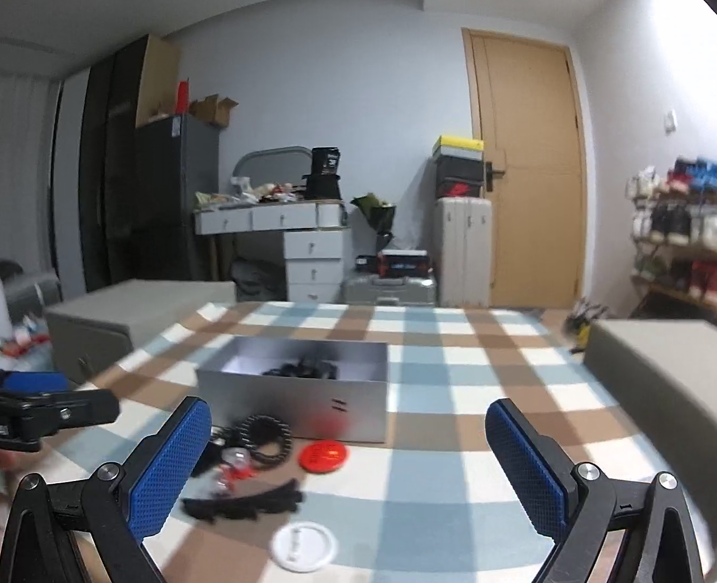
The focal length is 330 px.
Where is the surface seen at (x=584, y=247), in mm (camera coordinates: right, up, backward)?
(1706, 347, -2039)

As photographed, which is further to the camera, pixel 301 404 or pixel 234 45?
pixel 234 45

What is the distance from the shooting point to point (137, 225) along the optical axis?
195.1cm

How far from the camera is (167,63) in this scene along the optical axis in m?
1.95

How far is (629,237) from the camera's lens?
5.070ft

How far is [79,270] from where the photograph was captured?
2.18 m

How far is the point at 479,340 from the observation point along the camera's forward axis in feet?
1.71

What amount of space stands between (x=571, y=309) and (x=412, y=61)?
7.189ft

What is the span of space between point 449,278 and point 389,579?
5.524ft

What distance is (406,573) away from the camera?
0.14m

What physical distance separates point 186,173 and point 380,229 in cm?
134.0

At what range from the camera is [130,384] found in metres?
0.35

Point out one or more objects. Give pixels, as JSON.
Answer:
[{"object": "grey cabinet", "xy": [672, 388]}]

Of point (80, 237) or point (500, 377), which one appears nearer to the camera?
point (500, 377)

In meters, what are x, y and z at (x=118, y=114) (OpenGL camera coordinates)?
(-1.903, 1.450, -1.827)

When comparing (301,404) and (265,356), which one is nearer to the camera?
(301,404)

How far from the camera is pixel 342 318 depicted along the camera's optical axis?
649 mm

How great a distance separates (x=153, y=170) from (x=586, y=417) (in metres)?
2.46
